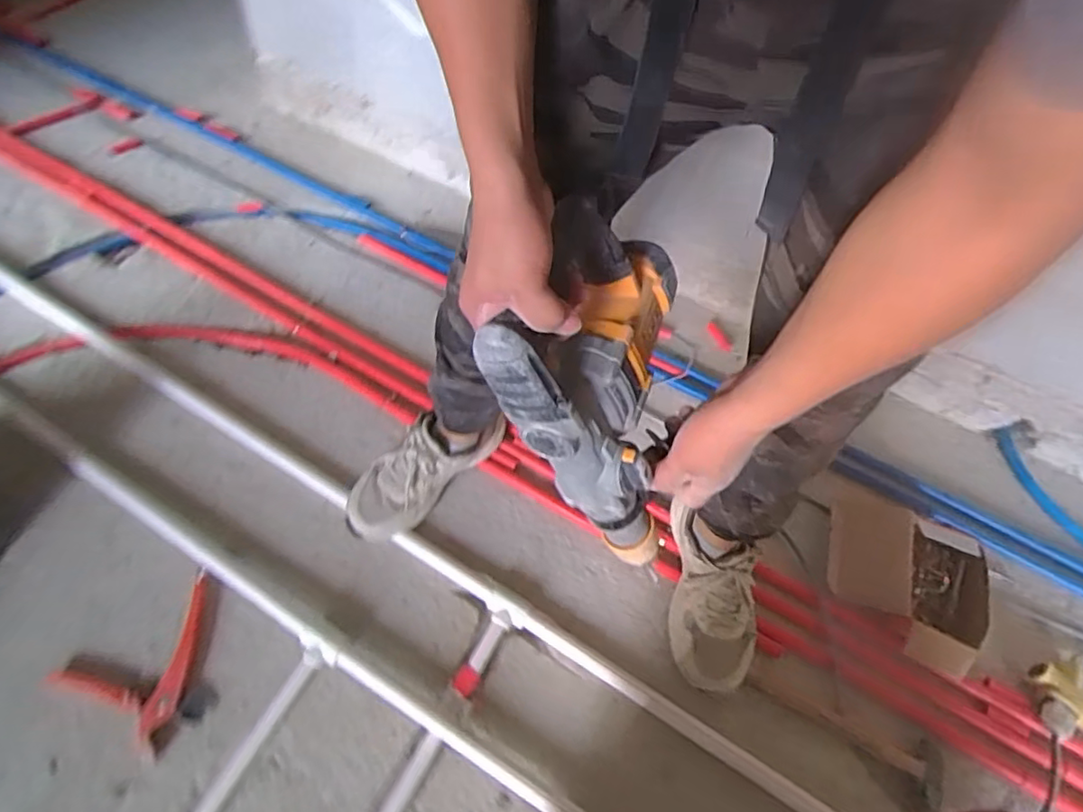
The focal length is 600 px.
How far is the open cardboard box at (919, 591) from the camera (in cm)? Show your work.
Edges: (827, 547), (990, 623)
Real span across the view ~ 27.4 cm
Span in the image = sqrt((990 - 827)**2 + (623 - 547)**2) = 180 px
Distance = focal length * real span / span in the image = 600 * 27.4 / 180 = 91.3 cm
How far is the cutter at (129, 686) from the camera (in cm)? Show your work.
Edges: (205, 571), (106, 704)
Real span across the view ~ 21.2 cm
Span in the image = sqrt((205 - 106)**2 + (704 - 571)**2) = 166 px
Distance = focal length * real span / span in the image = 600 * 21.2 / 166 = 76.6 cm
